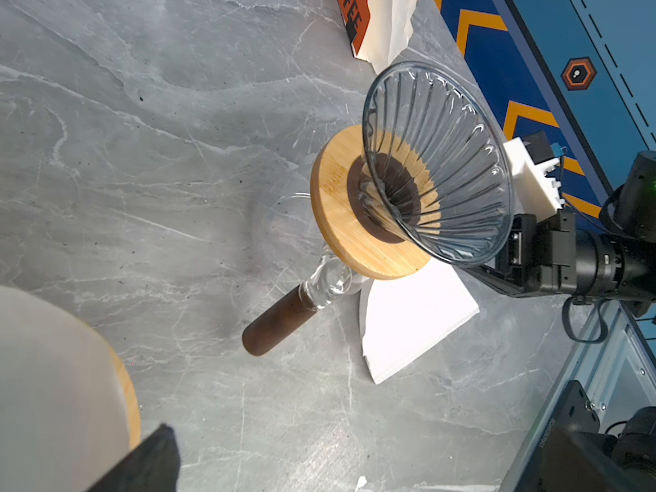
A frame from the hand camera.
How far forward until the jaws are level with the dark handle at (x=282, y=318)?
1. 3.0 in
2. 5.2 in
2
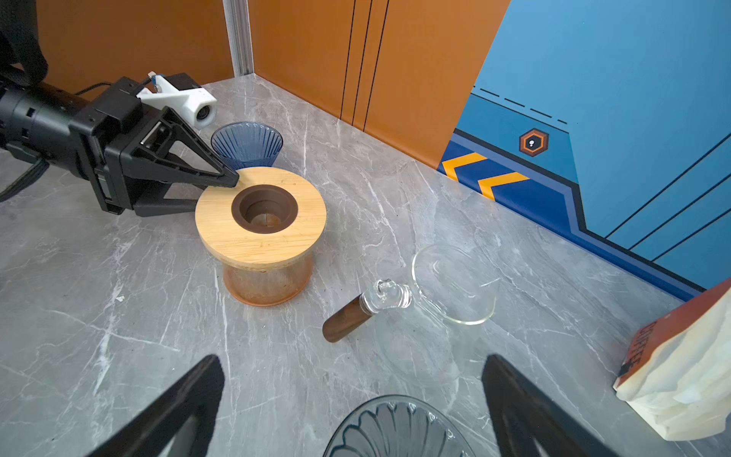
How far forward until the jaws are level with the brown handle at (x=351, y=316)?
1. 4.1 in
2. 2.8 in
1
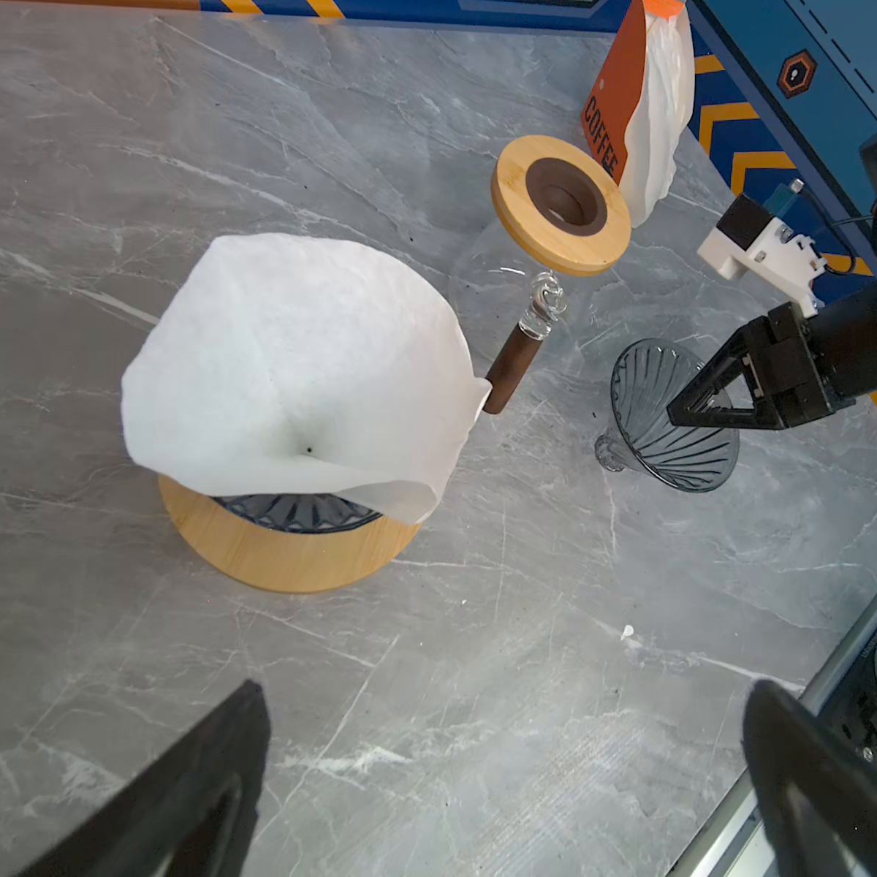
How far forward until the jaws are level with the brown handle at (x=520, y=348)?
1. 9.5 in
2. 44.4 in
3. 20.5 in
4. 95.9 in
1
